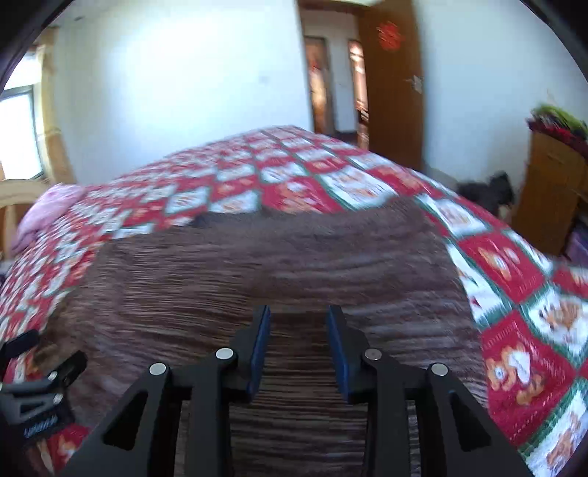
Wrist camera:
[INFO] estimated depth of point (428, 83) (centimetres): 132.6
[INFO] true distance point (379, 221) to point (352, 89) (centimetres): 433.3
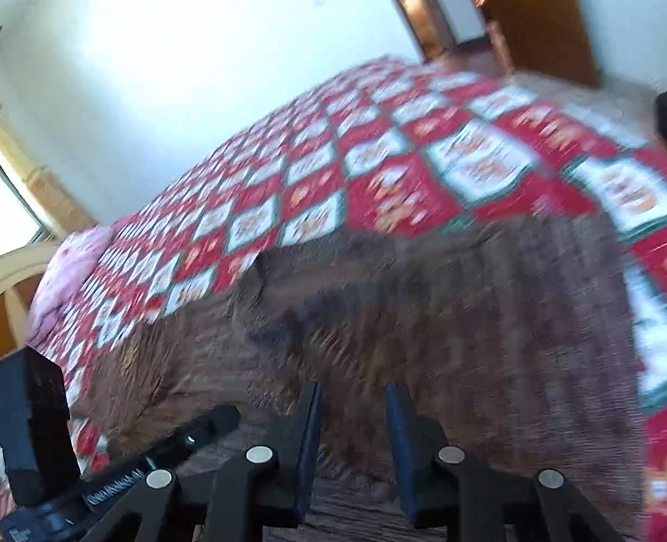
[INFO] estimated depth of the sweater @ (456, 322) (centimetres): 16.9
[INFO] true distance point (214, 156) to point (108, 360) (centimetres): 91.5
